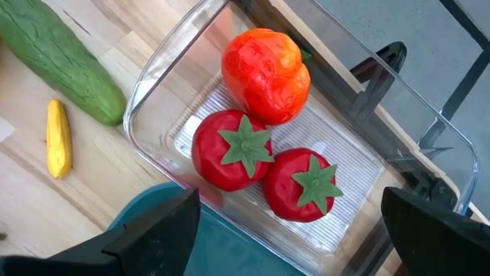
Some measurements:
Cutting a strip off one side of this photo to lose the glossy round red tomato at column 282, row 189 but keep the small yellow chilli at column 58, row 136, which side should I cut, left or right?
right

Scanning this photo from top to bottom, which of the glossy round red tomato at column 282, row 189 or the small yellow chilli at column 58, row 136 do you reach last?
the glossy round red tomato

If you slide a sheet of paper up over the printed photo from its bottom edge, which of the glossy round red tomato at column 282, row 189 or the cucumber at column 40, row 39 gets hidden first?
the glossy round red tomato

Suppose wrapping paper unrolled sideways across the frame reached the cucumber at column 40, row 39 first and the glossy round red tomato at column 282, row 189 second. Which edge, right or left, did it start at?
left

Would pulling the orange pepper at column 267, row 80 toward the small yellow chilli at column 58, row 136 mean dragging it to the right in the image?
no

